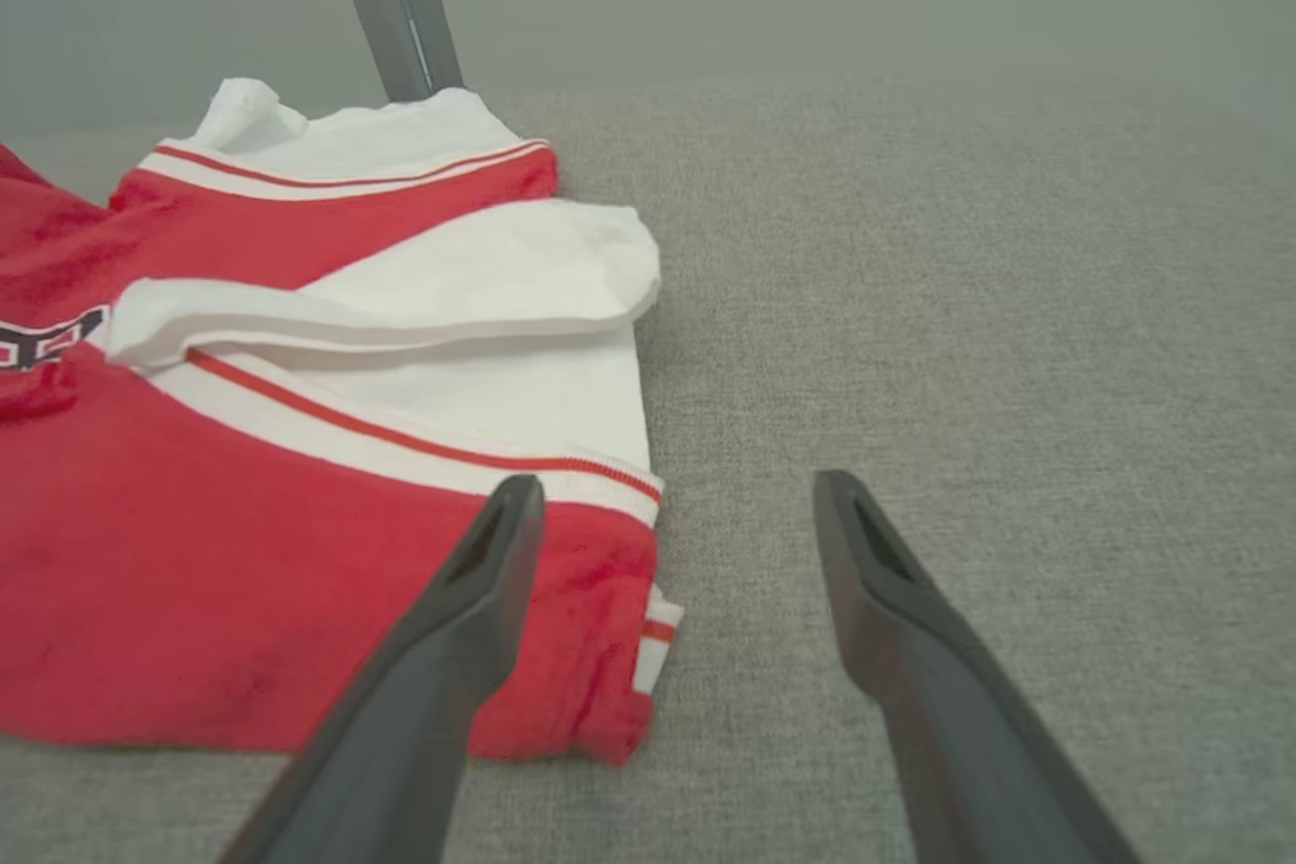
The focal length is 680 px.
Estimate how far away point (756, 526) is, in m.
0.16
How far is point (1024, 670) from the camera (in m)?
0.14
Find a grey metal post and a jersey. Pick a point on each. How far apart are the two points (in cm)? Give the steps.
Grey metal post: pixel (398, 17), depth ≈ 54.7 cm
Jersey: pixel (42, 538), depth ≈ 15.4 cm
Difference across the image ≈ 37.1 cm
Depth difference = 54.7 - 15.4 = 39.3 cm
Total distance = √(difference across the image² + depth difference²) = √(37.1² + 39.3²) = 54.0 cm
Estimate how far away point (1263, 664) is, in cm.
13.5
